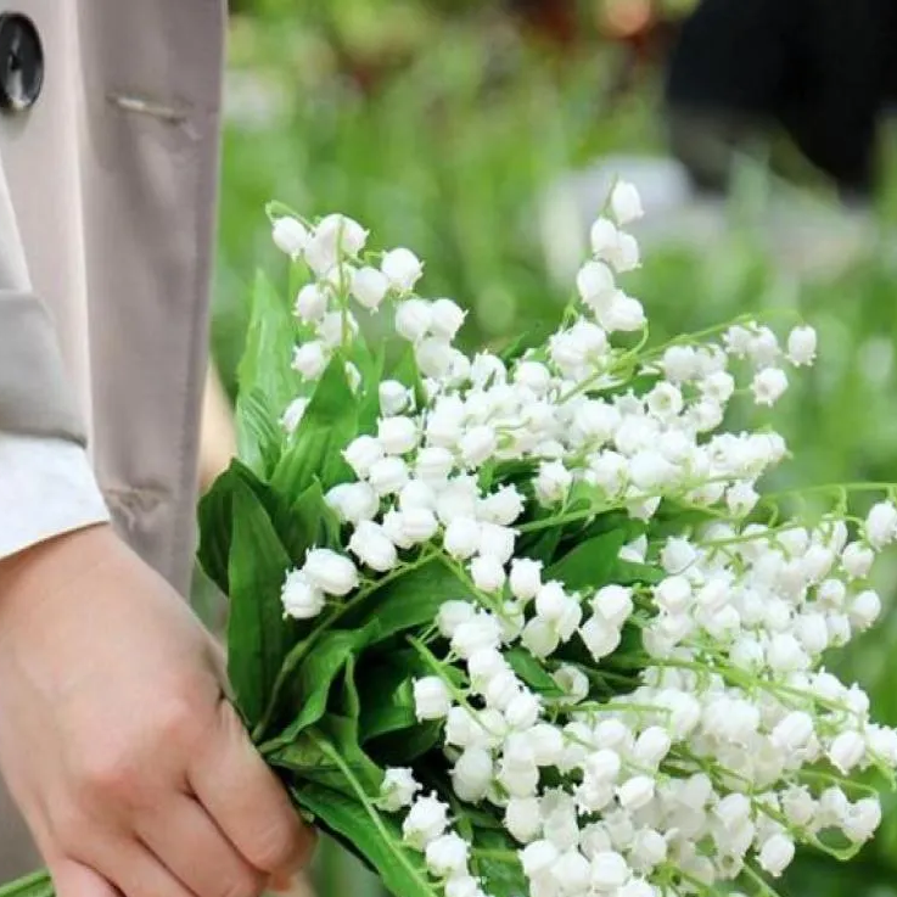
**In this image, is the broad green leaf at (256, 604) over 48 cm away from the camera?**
yes

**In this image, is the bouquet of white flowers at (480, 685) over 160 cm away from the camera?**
no

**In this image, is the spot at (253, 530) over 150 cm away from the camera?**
no

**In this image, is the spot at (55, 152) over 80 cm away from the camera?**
yes

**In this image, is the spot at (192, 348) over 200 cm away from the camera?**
no

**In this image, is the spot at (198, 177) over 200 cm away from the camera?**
no

